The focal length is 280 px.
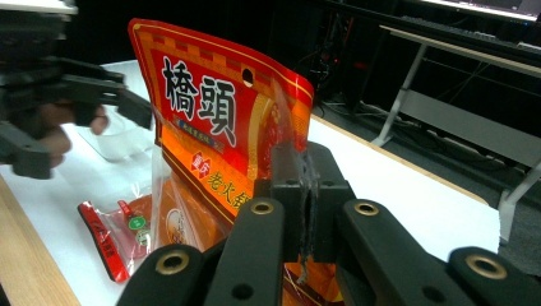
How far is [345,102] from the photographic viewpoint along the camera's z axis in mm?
2238

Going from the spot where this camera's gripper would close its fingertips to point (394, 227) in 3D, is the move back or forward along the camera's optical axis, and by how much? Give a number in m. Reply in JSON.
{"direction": "back", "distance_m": 0.048}

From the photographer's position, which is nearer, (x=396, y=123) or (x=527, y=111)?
(x=527, y=111)

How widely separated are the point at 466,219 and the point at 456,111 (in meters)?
1.42

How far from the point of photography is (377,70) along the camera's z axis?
188.0cm

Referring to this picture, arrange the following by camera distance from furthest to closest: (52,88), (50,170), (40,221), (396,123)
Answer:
(396,123), (40,221), (52,88), (50,170)

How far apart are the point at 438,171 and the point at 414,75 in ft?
2.02

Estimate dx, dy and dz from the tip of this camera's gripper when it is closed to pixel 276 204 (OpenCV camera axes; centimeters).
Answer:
(-0.7, 0.7, -3.9)

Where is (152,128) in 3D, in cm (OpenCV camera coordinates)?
(-11.2, -2.3, 26.5)

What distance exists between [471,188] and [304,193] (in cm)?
194.2

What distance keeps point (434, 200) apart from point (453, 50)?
87.3 centimetres

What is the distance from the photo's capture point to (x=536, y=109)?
1.48 metres

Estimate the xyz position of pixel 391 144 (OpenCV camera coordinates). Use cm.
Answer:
(82.3, -5.3, 188.1)

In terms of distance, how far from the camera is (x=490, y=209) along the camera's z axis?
0.45 metres

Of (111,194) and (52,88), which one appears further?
(111,194)

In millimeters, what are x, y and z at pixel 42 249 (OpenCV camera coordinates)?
(-247, 106, 300)

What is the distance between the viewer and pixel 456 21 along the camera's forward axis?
4.544ft

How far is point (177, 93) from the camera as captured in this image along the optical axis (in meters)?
0.15

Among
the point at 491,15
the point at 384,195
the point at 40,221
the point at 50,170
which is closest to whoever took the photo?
the point at 50,170

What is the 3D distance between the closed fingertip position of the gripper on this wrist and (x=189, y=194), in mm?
82

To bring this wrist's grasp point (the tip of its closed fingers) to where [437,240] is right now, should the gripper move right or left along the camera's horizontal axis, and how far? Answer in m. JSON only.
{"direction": "right", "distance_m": 0.221}

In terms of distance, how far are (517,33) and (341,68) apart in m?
1.07

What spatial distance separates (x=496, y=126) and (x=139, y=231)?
1.80 meters

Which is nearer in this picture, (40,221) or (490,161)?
(40,221)

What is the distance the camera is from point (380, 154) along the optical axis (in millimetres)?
542

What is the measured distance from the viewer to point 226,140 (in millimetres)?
141

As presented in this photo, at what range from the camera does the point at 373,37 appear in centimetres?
193.9
